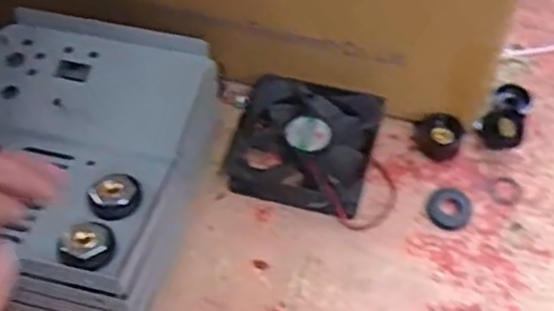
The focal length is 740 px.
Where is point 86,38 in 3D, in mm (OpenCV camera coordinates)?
(-129, -80, 507)

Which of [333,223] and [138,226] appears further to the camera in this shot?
[333,223]

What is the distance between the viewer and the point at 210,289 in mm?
481

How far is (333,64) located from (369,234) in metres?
0.123

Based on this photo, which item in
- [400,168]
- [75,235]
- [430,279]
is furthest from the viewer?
[400,168]

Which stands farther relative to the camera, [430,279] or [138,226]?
[430,279]

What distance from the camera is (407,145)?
54.0cm

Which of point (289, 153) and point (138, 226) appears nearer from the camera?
point (138, 226)

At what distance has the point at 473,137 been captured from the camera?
530mm

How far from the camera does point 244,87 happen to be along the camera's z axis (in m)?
0.575

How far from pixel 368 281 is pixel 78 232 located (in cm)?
18.5

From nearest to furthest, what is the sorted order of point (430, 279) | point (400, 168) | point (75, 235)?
point (75, 235)
point (430, 279)
point (400, 168)

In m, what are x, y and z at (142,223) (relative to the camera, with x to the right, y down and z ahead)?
(-0.078, 0.040, 0.433)

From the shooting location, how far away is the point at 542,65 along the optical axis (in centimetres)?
57.5

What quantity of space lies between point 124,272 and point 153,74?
0.455 feet

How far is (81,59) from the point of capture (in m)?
0.506

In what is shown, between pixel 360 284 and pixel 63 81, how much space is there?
23.8cm

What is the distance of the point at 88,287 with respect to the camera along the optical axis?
401mm

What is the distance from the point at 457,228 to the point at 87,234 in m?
0.243

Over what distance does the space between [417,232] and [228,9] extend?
0.659 feet

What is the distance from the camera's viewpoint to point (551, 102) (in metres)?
0.559

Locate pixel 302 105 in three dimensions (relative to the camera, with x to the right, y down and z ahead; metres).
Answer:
(0.019, -0.037, 0.542)

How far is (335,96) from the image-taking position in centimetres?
54.2
